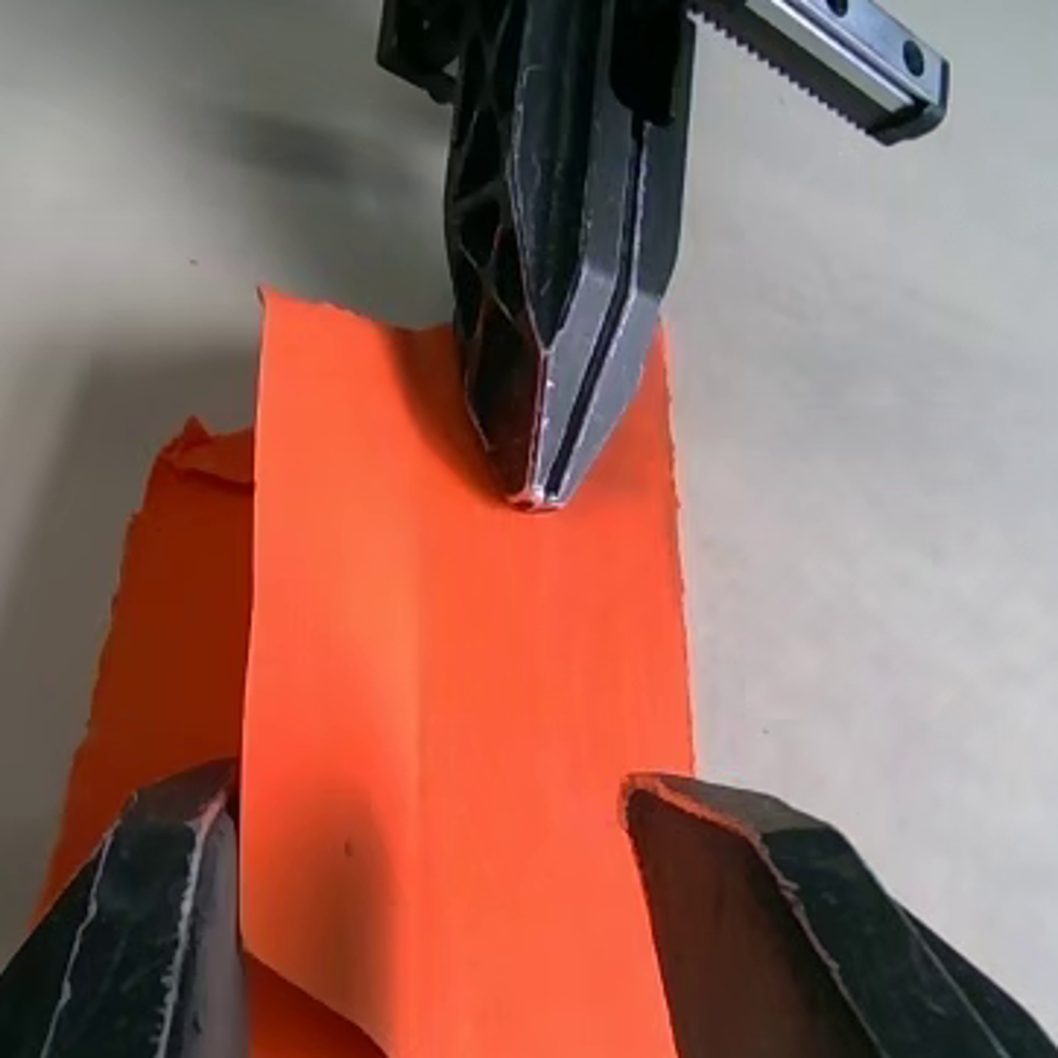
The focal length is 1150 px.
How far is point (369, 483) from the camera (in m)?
0.139
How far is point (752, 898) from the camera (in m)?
0.076
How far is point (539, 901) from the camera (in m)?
0.124
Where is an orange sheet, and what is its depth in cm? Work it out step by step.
Location: (466, 664)
Edge pixels: (100, 669), (692, 758)
Span in the image = √((692 − 100)² + (758 − 669)²) = 599 px
Actual span ≈ 7.2 cm
Distance = focal length × actual span ÷ span in the image = 1150 × 7.2 ÷ 599 = 13.8 cm
